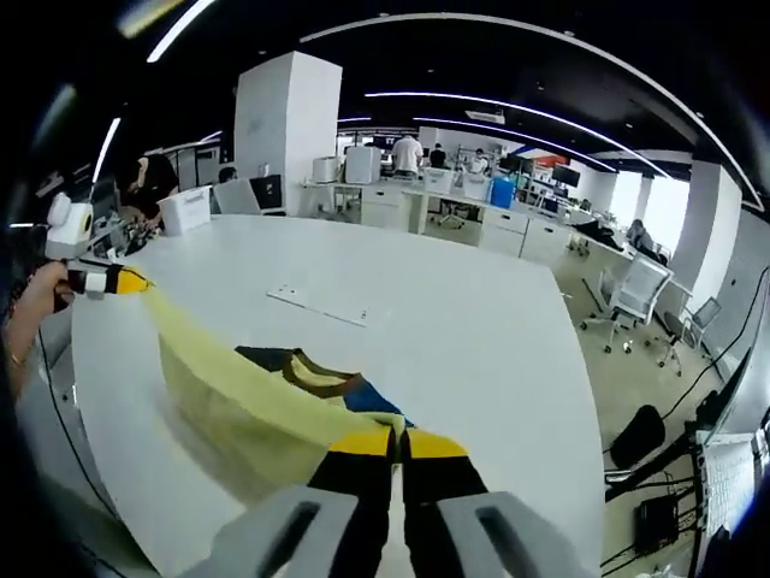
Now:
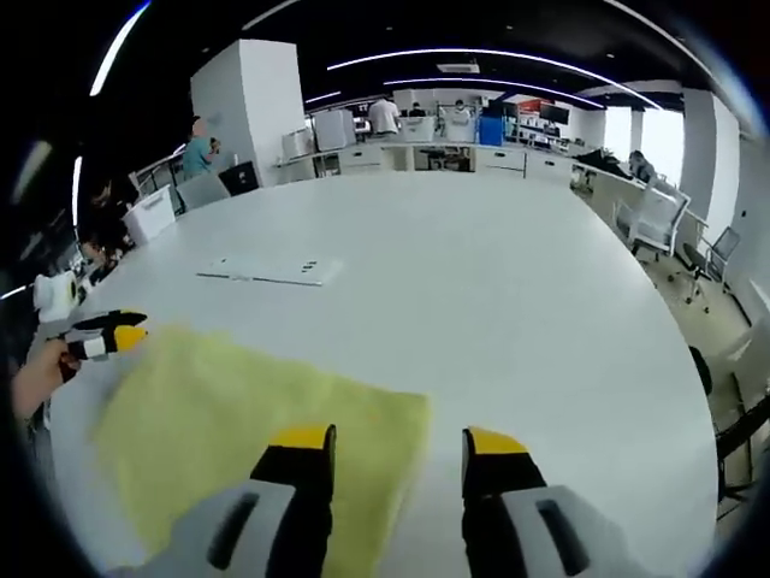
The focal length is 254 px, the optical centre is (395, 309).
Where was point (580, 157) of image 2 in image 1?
[579, 226]
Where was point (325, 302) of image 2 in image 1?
[378, 340]
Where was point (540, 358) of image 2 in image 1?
[487, 385]
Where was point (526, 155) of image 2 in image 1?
[529, 221]
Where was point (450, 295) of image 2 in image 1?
[447, 347]
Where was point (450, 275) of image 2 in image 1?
[448, 335]
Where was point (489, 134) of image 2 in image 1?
[500, 194]
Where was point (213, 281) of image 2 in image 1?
[286, 304]
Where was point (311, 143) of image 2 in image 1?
[338, 171]
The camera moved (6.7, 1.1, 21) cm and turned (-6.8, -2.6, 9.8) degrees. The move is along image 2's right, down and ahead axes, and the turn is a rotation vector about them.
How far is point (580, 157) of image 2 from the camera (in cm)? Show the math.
Same point in image 1: (579, 226)
Lens distortion: too large to triangulate
Depth ≈ 144.1 cm
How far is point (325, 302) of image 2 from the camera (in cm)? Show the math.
Same point in image 1: (378, 340)
Lens distortion: small
With the camera's turn undone = (378, 340) rotated by (6.8, 2.6, -9.8) degrees = (393, 311)
Disparity in x = 393 - 325 = 68 px
Pixels from centre = 393 - 395 = -2 px
Depth = (focal length × move right - pixels from centre × move ahead) / disparity = (254 × 6.7 - (-2) × 21) / 68 = (1701.8 - (-42)) / 68 = 1743.8 / 68 = 25.6 cm
